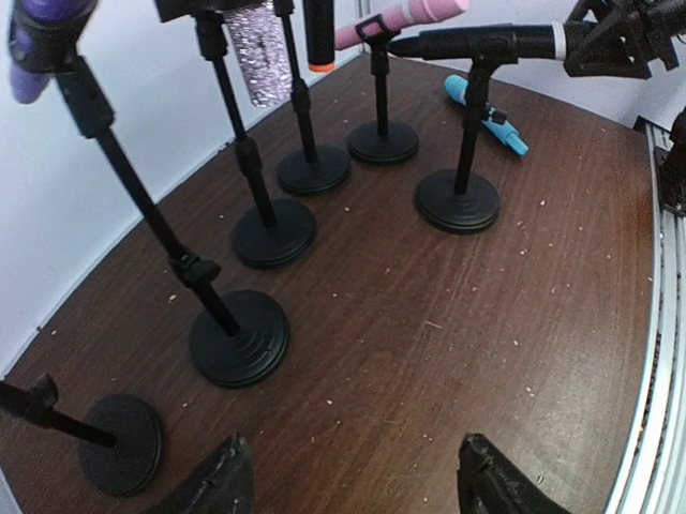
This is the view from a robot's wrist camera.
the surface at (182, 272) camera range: 246 millimetres
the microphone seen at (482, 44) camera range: 271 millimetres
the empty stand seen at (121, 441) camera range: 286 millimetres
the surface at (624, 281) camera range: 364 millimetres
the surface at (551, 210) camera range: 441 millimetres
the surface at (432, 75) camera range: 700 millimetres
